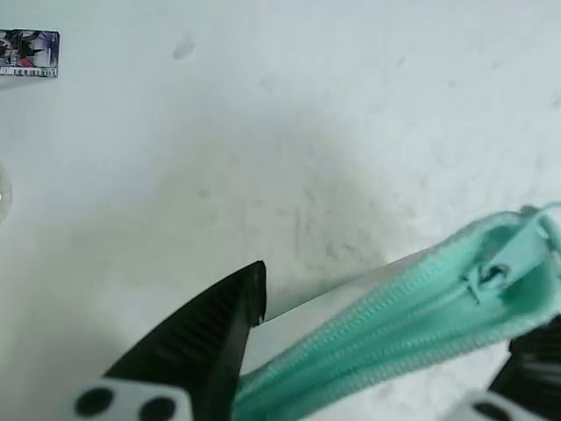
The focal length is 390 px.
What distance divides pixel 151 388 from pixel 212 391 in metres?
0.013

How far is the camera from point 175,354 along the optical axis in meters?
0.090

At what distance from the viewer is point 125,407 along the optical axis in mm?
72

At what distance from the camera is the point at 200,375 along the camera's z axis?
0.085 metres

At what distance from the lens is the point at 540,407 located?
7.3 centimetres

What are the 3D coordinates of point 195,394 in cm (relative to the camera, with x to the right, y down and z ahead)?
(-1.9, 3.7, 8.0)

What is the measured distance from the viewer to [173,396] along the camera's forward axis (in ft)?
0.245

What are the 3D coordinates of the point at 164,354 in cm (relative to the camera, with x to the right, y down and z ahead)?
(-2.8, 3.2, 8.9)

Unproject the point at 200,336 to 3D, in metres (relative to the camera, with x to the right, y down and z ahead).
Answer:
(-0.022, 0.031, 0.097)

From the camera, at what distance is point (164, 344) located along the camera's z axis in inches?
3.63

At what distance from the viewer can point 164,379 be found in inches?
3.23

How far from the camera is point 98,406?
2.81 inches

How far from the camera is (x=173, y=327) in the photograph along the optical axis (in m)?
0.098
